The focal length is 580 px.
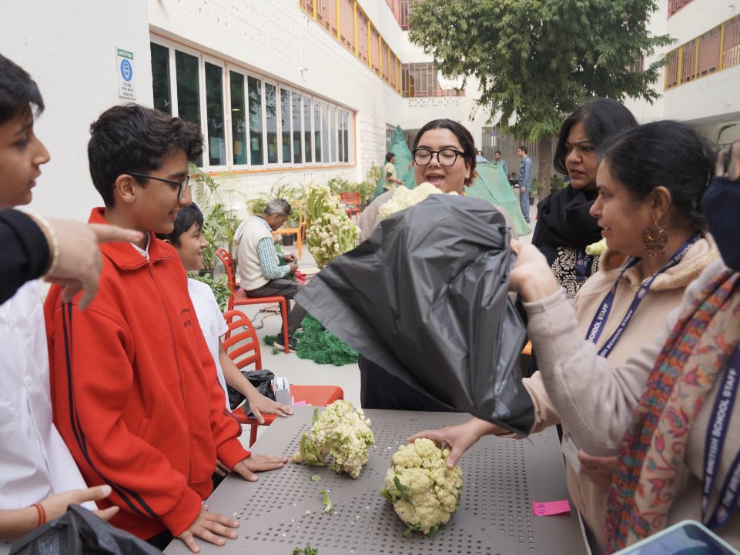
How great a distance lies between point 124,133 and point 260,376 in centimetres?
161

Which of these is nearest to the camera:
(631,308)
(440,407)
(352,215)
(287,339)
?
(631,308)

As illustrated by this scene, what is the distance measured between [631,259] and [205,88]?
7518 millimetres

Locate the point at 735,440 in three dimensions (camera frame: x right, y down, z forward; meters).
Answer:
(0.66, 0.30, 1.05)

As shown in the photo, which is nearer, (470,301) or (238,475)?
(470,301)

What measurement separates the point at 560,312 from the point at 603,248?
3.93 ft

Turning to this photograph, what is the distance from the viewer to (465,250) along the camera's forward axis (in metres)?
1.27

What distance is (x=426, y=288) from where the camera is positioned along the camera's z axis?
1235 millimetres

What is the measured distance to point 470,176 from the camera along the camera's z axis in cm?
339

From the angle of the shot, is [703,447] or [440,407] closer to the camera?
[703,447]

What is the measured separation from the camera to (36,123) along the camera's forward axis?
363 cm

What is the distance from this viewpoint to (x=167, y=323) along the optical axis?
5.71 feet

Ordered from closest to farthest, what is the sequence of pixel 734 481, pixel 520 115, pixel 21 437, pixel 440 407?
pixel 734 481
pixel 21 437
pixel 440 407
pixel 520 115

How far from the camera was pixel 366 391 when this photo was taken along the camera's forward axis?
2437 mm

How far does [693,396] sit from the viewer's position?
1.13 metres

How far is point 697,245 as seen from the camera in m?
1.52

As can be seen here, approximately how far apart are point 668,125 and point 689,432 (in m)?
0.88

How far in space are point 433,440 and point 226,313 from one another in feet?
6.81

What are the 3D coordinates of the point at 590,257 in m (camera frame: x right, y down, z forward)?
(1.09, -0.10, 2.87)

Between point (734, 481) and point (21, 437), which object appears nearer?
point (734, 481)

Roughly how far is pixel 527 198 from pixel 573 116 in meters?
14.3

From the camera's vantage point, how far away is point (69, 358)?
4.93 feet

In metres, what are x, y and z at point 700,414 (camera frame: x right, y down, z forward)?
(0.65, 0.27, 1.14)
